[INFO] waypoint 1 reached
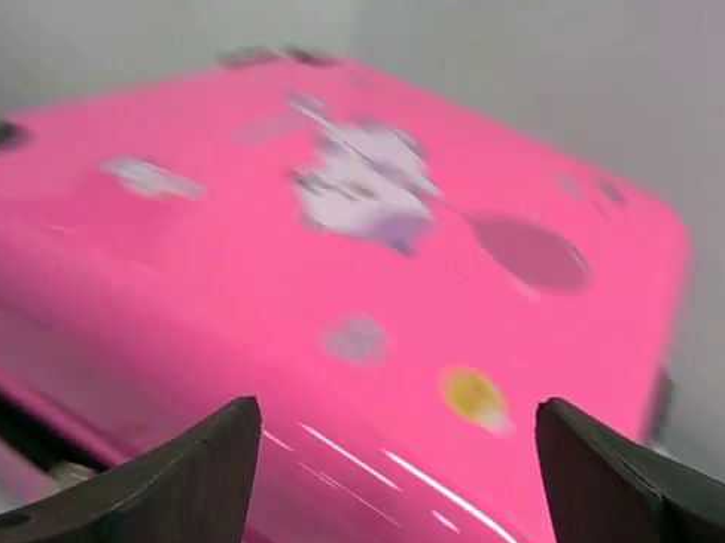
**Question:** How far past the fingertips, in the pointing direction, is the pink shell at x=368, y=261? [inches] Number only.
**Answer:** 5.4

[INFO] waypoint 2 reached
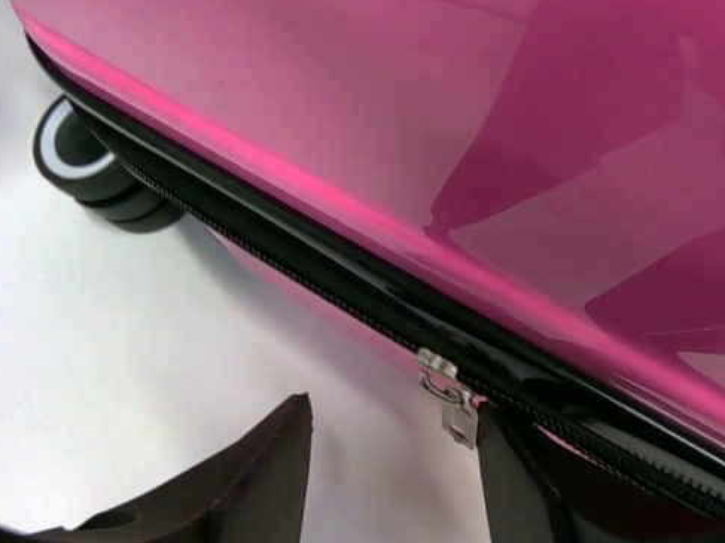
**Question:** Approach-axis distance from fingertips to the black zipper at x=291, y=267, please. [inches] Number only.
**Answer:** 0.7

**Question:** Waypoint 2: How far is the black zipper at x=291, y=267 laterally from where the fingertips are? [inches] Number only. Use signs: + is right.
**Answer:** -0.9

